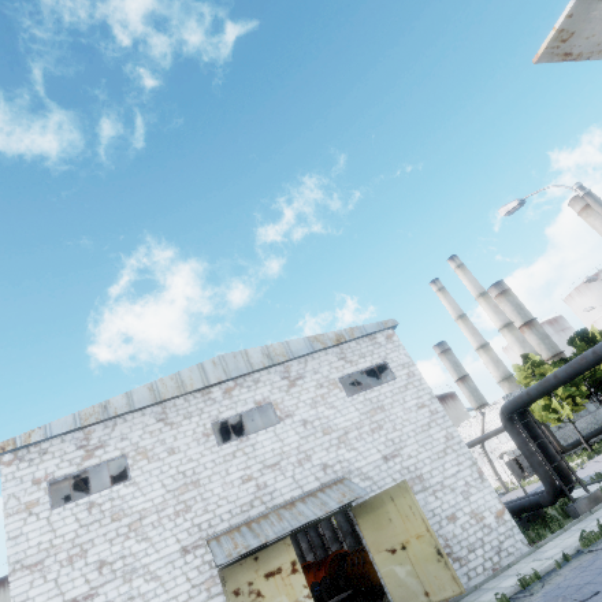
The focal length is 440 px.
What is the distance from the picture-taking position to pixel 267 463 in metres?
18.6

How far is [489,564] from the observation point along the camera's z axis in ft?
60.7

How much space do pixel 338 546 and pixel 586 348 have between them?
102 ft

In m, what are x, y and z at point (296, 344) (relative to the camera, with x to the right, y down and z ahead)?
(-0.33, 2.07, 21.70)

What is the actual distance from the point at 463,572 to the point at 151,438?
1342 centimetres

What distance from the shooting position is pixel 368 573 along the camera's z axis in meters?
22.8

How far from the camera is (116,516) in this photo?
16270mm

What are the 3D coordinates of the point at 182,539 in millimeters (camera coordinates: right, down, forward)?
(-4438, 8758, 16382)

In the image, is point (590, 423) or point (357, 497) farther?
point (590, 423)

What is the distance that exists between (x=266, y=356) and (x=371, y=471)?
679 cm

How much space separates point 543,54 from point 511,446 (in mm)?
56316

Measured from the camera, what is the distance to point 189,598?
15504mm

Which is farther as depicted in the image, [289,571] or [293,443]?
[293,443]

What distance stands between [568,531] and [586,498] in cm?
218

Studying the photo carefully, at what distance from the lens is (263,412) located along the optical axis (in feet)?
88.6

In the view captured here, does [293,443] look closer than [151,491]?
No

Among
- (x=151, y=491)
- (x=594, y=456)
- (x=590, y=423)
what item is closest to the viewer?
(x=151, y=491)

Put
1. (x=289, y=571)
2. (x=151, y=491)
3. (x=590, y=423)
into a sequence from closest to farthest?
(x=289, y=571)
(x=151, y=491)
(x=590, y=423)

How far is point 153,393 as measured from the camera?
18753mm

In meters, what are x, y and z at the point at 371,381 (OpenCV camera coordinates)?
(4.08, 4.71, 26.75)

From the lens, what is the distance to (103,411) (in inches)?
704

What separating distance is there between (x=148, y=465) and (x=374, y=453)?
9.59 meters

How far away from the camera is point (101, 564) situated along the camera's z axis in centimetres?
1540
